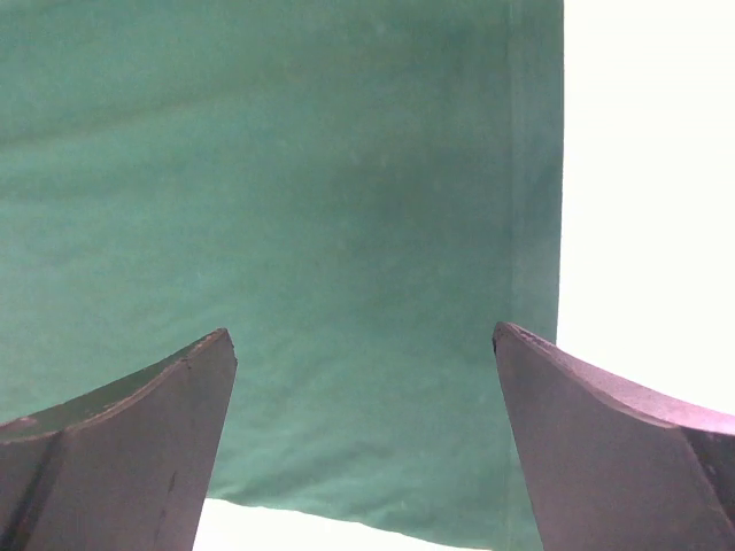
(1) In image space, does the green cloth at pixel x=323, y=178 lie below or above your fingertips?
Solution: above
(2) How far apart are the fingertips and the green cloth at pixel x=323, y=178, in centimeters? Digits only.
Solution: 10.6
